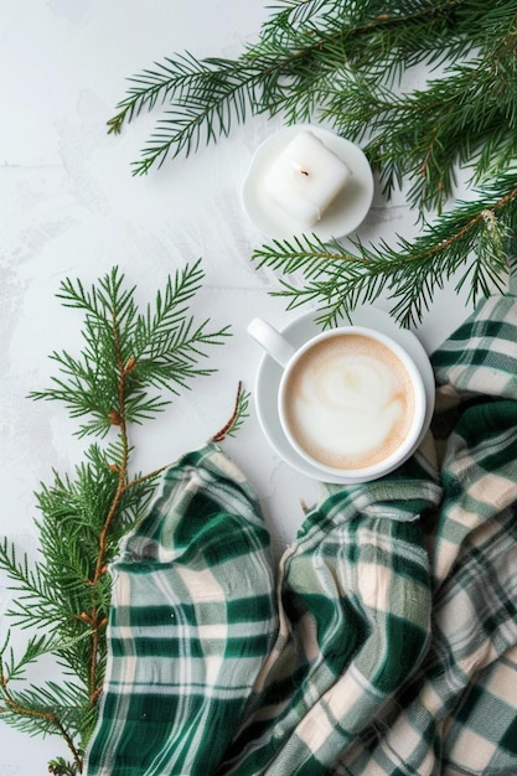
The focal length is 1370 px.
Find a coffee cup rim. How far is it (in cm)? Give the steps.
Location: (417, 417)
Opposite edges: (337, 326), (382, 475)
Apparent size = √((382 − 337)² + (475 − 326)²) = 156 px
Actual size ≈ 10.8 cm
Depth = focal length × actual size / apparent size = 1370 × 10.8 / 156 = 94.8 cm
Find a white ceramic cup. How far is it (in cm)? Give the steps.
Location: (337, 420)
Opposite edges: (253, 319), (406, 459)
Apparent size = √((406 − 253)² + (459 − 319)²) = 207 px
Actual size ≈ 14.4 cm
Depth = focal length × actual size / apparent size = 1370 × 14.4 / 207 = 95.3 cm
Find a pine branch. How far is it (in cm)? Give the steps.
Location: (132, 348)
Opposite edges: (67, 408), (201, 279)
Apparent size = √((201 − 67)² + (408 − 279)²) = 186 px
Actual size ≈ 13.7 cm
Depth = focal length × actual size / apparent size = 1370 × 13.7 / 186 = 100.9 cm
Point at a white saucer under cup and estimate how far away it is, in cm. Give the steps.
Location: (296, 340)
Opposite edges: (260, 427), (413, 334)
Apparent size = √((413 − 260)² + (427 − 334)²) = 179 px
Actual size ≈ 12.9 cm
Depth = focal length × actual size / apparent size = 1370 × 12.9 / 179 = 98.7 cm
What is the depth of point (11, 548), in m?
1.03
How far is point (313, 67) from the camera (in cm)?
99.7
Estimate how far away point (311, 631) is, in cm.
100.6
